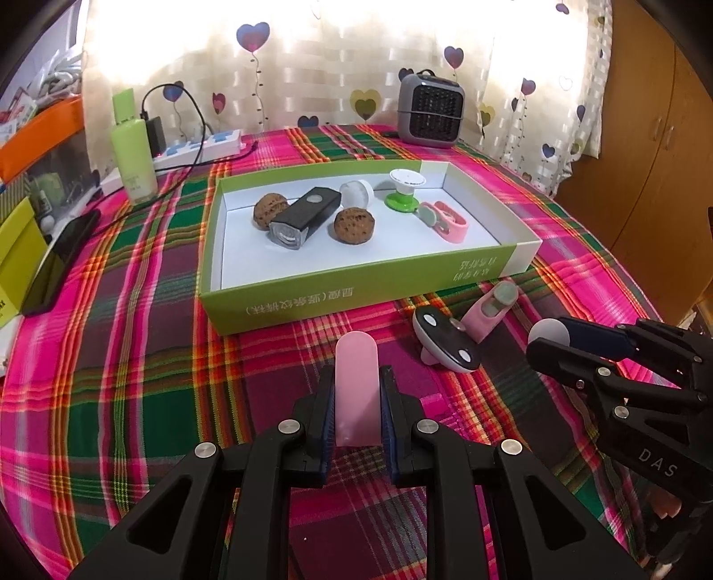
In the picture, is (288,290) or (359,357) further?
(288,290)

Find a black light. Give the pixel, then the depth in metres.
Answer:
(303, 217), 0.188 metres

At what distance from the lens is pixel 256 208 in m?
0.194

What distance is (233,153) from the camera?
13.40 inches

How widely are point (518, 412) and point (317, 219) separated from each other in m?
0.187

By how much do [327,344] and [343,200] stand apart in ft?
0.454

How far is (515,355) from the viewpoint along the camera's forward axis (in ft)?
0.497

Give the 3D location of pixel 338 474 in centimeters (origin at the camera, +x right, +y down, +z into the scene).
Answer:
(-0.8, 7.6, 10.5)

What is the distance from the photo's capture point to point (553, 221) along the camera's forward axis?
0.939 feet

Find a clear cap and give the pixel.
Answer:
(357, 194)

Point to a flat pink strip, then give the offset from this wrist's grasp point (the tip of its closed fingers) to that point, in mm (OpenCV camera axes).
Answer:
[357, 384], offset (1, -3, -26)

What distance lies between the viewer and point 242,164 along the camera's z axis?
0.309 metres

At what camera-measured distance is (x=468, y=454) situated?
6.6cm

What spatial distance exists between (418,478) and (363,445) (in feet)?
0.115

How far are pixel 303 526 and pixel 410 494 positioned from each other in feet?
0.162

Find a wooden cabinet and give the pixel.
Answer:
[646,156]

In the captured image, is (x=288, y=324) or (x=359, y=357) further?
(x=288, y=324)

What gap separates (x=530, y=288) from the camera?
0.191 m

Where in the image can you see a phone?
(60,261)

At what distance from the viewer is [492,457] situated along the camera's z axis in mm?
64

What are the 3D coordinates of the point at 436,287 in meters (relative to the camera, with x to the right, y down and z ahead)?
(0.053, -0.010, 0.176)

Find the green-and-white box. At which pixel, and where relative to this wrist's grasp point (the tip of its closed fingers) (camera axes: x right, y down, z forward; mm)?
(312, 304), offset (-23, -34, 17)

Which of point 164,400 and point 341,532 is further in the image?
point 164,400
